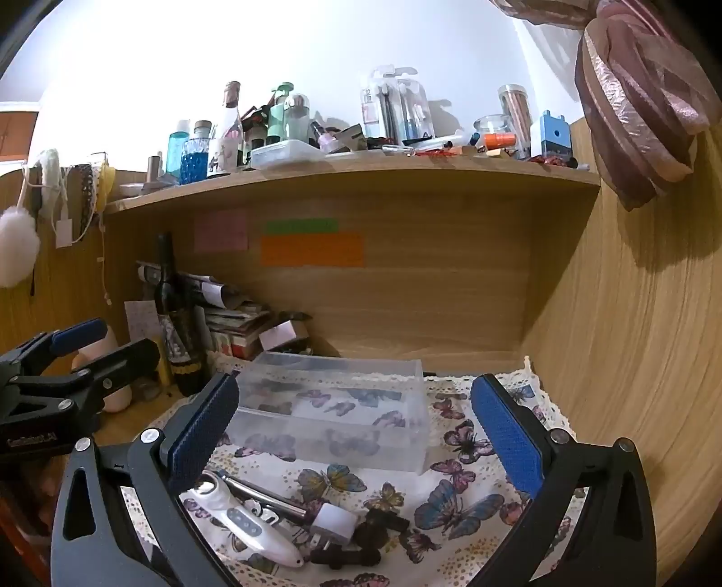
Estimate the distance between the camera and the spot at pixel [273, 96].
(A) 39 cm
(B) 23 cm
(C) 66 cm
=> A
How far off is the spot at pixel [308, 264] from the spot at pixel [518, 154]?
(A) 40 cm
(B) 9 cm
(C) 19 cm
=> A
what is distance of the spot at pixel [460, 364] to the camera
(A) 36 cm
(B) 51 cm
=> B
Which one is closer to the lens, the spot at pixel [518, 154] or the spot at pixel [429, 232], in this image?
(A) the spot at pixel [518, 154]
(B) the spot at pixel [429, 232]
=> A
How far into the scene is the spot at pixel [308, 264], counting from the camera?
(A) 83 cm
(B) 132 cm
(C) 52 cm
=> C
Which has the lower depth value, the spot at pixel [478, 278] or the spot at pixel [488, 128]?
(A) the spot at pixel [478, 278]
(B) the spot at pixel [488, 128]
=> B
